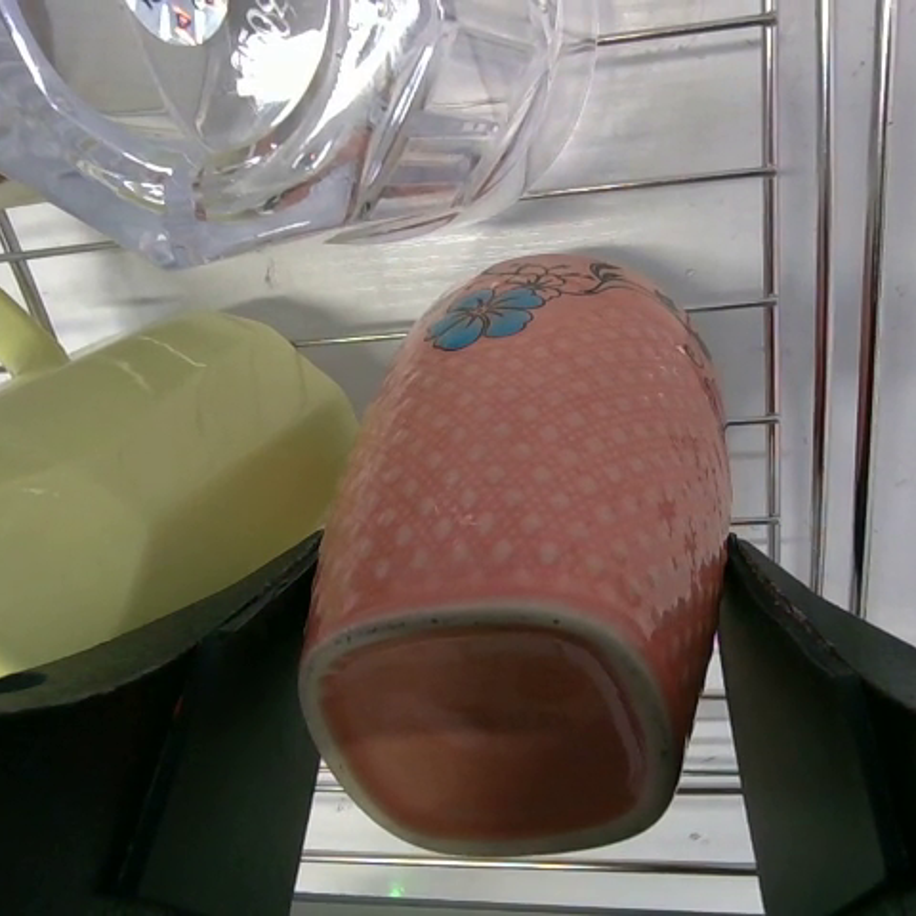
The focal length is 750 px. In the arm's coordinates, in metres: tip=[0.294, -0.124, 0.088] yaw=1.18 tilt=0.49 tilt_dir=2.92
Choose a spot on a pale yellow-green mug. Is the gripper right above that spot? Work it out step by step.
Pale yellow-green mug: at (138, 472)
Where the gripper would land: (536, 551)
Error right in the picture: about -0.069 m
Error up in the picture: about 0.021 m
Picture right, in the arm's axes = (cos(yaw), sin(yaw)) = (cos(1.18), sin(1.18)) = (0.381, 0.925)
Picture up, in the arm's axes = (-sin(yaw), cos(yaw)) = (-0.925, 0.381)
Move = error right * picture right + error up * picture up = -0.069 * (0.381, 0.925) + 0.021 * (-0.925, 0.381) = (-0.046, -0.056) m
New position = tip + move = (0.294, -0.124) + (-0.046, -0.056) = (0.248, -0.180) m
Distance to move = sqrt((-0.046)^2 + (-0.056)^2) = 0.072 m
Lined up (within 0.02 m)? 0.072 >= 0.02, so no
